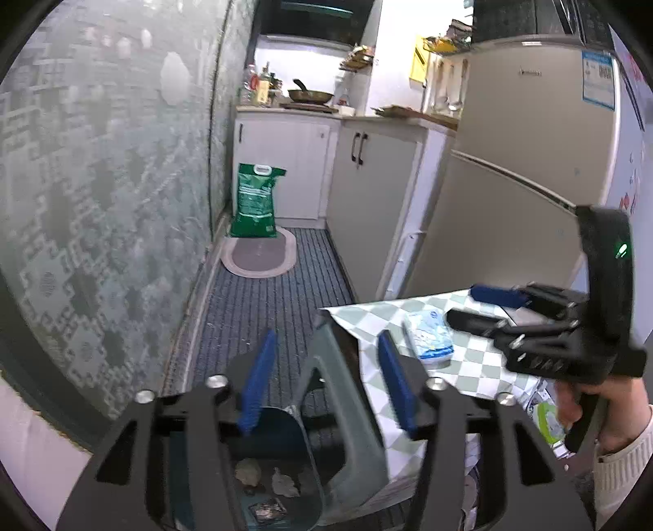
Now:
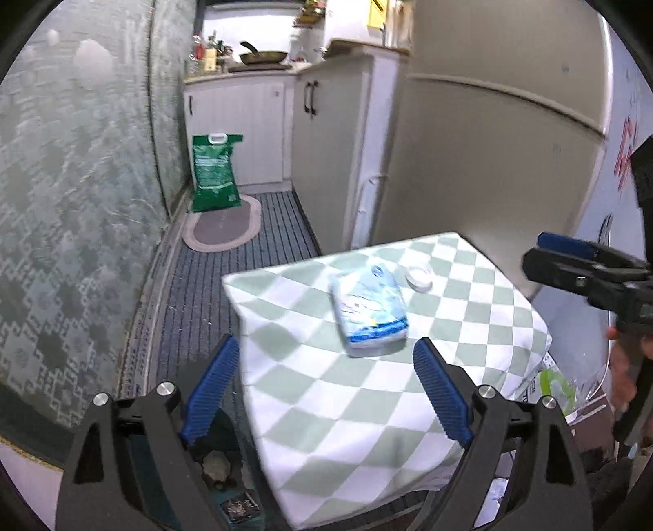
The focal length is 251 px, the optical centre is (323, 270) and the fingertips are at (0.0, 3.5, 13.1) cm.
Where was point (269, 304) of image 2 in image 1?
[363, 332]
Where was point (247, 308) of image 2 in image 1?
[354, 333]
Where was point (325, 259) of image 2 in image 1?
[396, 303]
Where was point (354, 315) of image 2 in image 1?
[421, 342]
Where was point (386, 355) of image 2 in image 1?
[439, 369]
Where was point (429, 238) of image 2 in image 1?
[463, 292]
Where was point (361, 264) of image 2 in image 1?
[420, 308]
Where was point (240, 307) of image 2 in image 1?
[351, 332]
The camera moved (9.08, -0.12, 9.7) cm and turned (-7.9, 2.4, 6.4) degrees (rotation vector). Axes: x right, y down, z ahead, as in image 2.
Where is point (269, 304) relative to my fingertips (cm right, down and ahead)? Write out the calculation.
Same point in image 1: (363, 332)
Lens distortion: small
Without the rotation = (363, 332) rotated by (7.9, -2.4, -6.4) degrees = (356, 292)
Parallax in x = 356 - 269 = 87 px
Pixels from centre = 356 - 323 = 33 px
Depth = (focal length × move right - pixels from centre × move ahead) / parallax = (251 × 9.08 - 33 × 9.7) / 87 = (2279.08 - 320.1) / 87 = 1958.98 / 87 = 22.5 cm
Right of the camera = (x - centre x) × depth / focal length = (269 - 323) × 22.5 / 251 = -4.8 cm
Down from the camera = (y - centre y) × depth / focal length = (304 - 270) × 22.5 / 251 = 3.0 cm
Offset = (right, down, depth) - fingertips = (-4.8, 3.0, 22.5) - (0.0, 3.5, 13.1) = (-4.8, -0.5, 9.4) cm
If I closed now, would that point be between the fingertips? no
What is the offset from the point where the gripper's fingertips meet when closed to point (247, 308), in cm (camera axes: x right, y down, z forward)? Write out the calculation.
Same point in image 1: (354, 333)
Lens distortion: small
Without the rotation = (354, 333) rotated by (7.9, -2.4, -6.4) degrees = (348, 294)
Parallax in x = 348 - 247 = 101 px
Pixels from centre = 348 - 323 = 25 px
Depth = (focal length × move right - pixels from centre × move ahead) / parallax = (251 × 9.08 - 25 × 9.7) / 101 = (2279.08 - 242.5) / 101 = 2036.58 / 101 = 20.2 cm
Right of the camera ≈ -6.4 cm
Down from the camera ≈ 3.2 cm
Offset = (right, down, depth) - fingertips = (-6.4, 3.2, 20.2) - (0.0, 3.5, 13.1) = (-6.4, -0.3, 7.1) cm
If I closed now, would that point be between the fingertips? no
